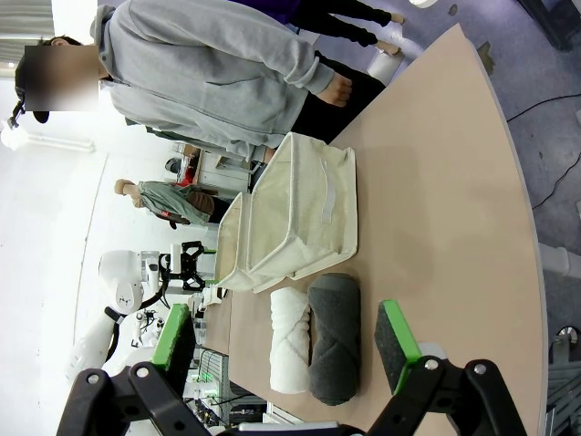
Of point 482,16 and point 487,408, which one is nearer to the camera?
point 487,408

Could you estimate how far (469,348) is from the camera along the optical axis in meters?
0.314

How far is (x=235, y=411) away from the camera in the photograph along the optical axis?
6.040ft

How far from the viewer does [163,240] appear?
565.1 cm

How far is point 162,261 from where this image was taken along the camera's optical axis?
2.811 ft

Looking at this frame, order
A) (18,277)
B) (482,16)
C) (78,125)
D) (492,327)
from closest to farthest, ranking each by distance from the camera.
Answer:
(492,327) < (482,16) < (18,277) < (78,125)

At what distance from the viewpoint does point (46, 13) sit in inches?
97.98

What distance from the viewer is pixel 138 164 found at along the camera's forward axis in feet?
20.170

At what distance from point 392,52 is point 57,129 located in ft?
19.422

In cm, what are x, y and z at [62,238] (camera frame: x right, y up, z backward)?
(-383.9, -32.7, -466.1)

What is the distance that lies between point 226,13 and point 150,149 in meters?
6.054

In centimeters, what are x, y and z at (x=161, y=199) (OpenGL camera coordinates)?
(-103.1, 15.3, -252.5)

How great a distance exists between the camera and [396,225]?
18.97 inches

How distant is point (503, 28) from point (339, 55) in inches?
62.82

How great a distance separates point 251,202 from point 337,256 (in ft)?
1.012

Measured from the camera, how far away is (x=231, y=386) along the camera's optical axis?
1.861m

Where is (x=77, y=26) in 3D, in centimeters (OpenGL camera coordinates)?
(-237.4, 215.2, -272.3)

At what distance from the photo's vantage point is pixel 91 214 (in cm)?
516.1

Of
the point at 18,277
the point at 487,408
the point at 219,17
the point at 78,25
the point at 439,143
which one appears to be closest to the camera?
the point at 487,408

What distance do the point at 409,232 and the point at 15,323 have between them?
552.3 cm

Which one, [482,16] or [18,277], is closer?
[482,16]

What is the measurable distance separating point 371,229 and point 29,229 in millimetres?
5947

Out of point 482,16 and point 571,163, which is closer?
point 571,163
